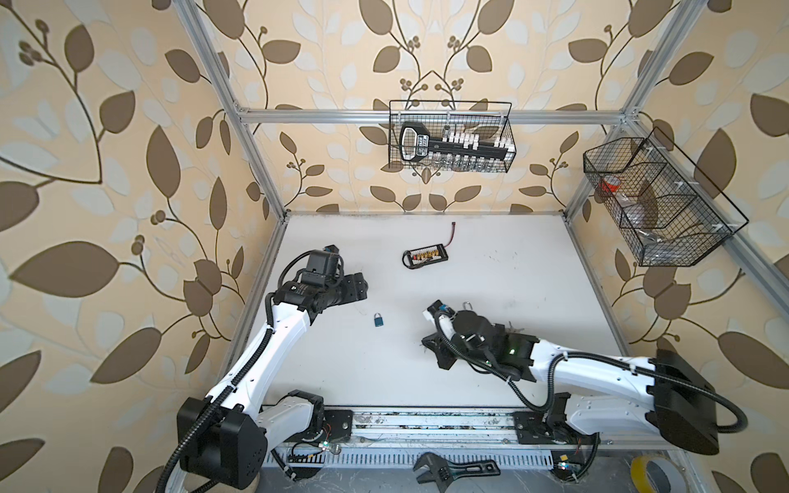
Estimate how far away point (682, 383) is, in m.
0.410
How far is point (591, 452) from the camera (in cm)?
70.9
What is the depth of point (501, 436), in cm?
74.0
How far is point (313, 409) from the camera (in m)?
0.649
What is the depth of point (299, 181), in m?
1.160
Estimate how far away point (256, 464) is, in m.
0.425
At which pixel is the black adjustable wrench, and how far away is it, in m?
(441, 472), 0.684 m
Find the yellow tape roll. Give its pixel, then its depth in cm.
(675, 473), 66.4 cm
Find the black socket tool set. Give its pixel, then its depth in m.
(451, 151), 0.880 m
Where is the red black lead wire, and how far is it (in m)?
(453, 224), 1.190 m
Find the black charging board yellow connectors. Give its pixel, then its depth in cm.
(415, 258), 106.9 cm
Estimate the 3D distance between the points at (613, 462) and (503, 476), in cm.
26.3
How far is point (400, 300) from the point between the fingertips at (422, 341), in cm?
12.8
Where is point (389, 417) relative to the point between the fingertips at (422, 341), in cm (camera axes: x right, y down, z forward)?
-8.3, 19.5, -0.1
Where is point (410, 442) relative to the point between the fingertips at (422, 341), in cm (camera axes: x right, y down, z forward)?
-3.0, 23.0, -4.4
